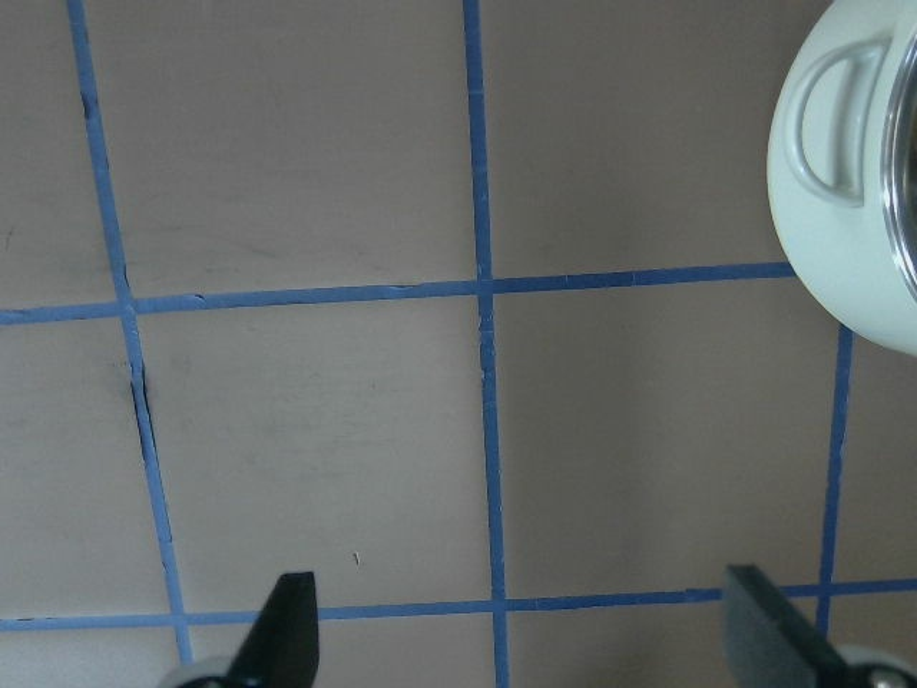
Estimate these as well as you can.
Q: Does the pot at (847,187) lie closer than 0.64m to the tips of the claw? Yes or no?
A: Yes.
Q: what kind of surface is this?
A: it's a flat brownish-grey surface marked with a grid of blue lines.
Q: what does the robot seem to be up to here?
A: maybe reaching toward some cookware
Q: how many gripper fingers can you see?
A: there are two gripper fingers in view.
